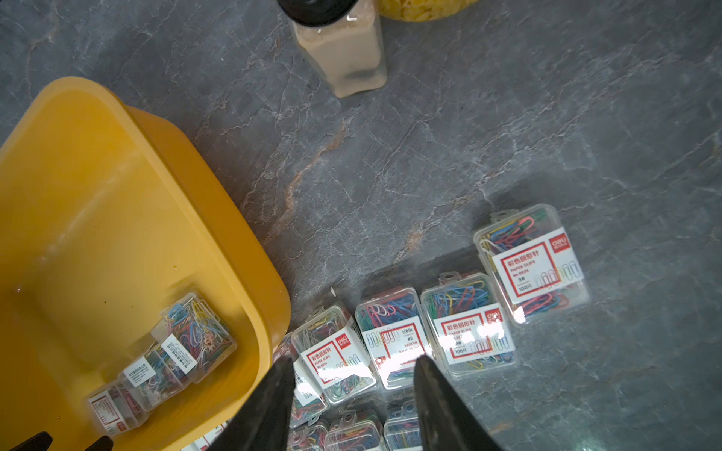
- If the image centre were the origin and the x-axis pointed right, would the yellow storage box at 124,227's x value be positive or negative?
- Negative.
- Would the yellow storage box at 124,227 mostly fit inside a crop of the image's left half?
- Yes.
